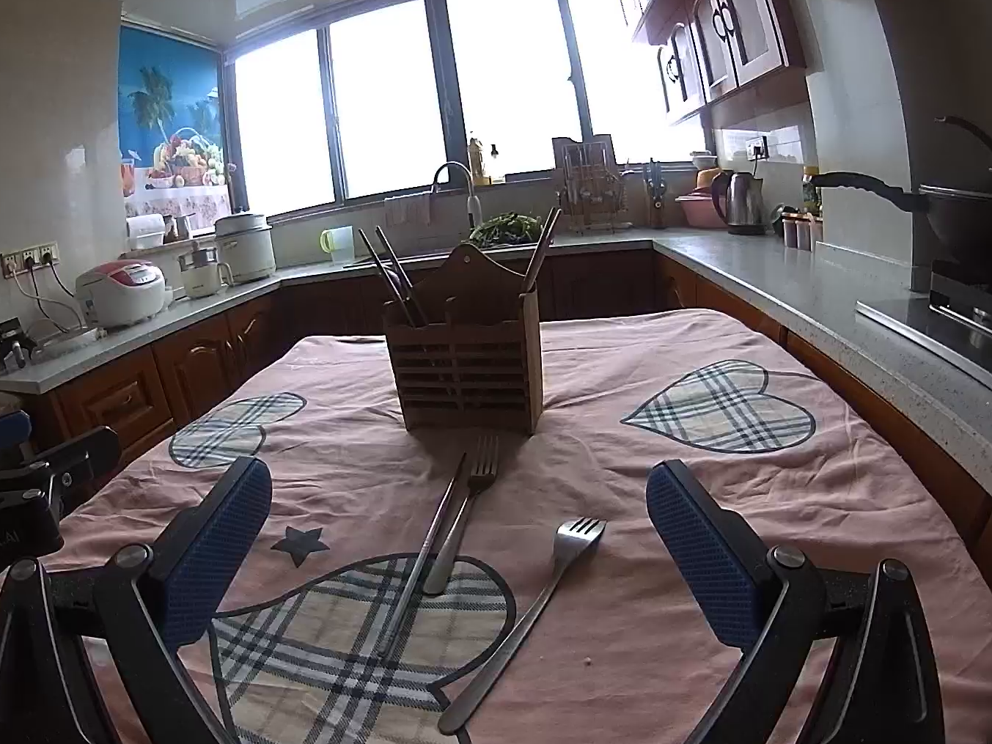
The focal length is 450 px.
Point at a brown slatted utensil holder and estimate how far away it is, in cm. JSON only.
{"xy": [465, 370], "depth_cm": 44.1}
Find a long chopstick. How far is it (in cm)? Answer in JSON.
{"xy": [424, 552], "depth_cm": 28.8}
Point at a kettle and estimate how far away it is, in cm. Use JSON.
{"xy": [746, 215], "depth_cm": 130.7}
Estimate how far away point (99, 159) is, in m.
1.317
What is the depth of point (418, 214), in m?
2.088
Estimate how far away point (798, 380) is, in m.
0.402
